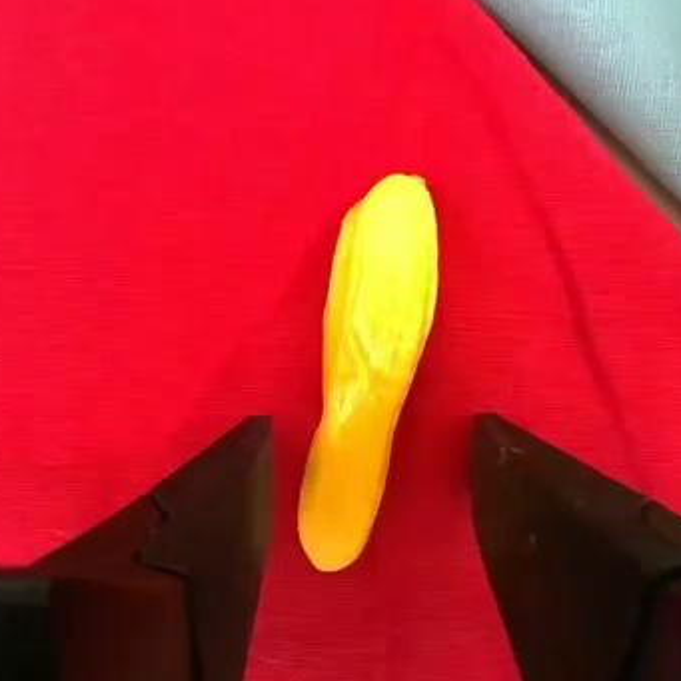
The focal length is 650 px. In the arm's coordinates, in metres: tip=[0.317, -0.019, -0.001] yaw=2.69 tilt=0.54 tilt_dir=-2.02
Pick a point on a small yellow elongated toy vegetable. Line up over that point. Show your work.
Small yellow elongated toy vegetable: at (380, 304)
Where the gripper would land: (355, 446)
Gap right in the picture ≈ 0.003 m
Gap up in the picture ≈ 0.022 m
Picture right, in the arm's axes = (cos(yaw), sin(yaw)) = (cos(2.69), sin(2.69)) = (-0.900, 0.436)
Picture up, in the arm's axes = (-sin(yaw), cos(yaw)) = (-0.436, -0.900)
Move = gap right × picture right + gap up × picture up = 0.003 × (-0.900, 0.436) + 0.022 × (-0.436, -0.900) = (-0.012, -0.018) m
New position = tip + move = (0.317, -0.019) + (-0.012, -0.018) = (0.305, -0.037) m
Distance to move = √((-0.012)² + (-0.018)²) = 0.022 m
Already lined up (within 0.02 m)? 0.022 ≥ 0.02, so no
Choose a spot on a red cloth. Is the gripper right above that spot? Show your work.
Red cloth: at (12, 174)
Where the gripper would land: (355, 446)
Gap right in the picture ≈ -0.060 m
Gap up in the picture ≈ 0.048 m
Picture right, in the arm's axes = (cos(yaw), sin(yaw)) = (cos(2.69), sin(2.69)) = (-0.900, 0.436)
Picture up, in the arm's axes = (-sin(yaw), cos(yaw)) = (-0.436, -0.900)
Move = gap right × picture right + gap up × picture up = -0.060 × (-0.900, 0.436) + 0.048 × (-0.436, -0.900) = (0.033, -0.069) m
New position = tip + move = (0.317, -0.019) + (0.033, -0.069) = (0.350, -0.088) m
Distance to move = √(0.033² + (-0.069)²) = 0.076 m
Lined up (within 0.02 m)? 0.076 ≥ 0.02, so no
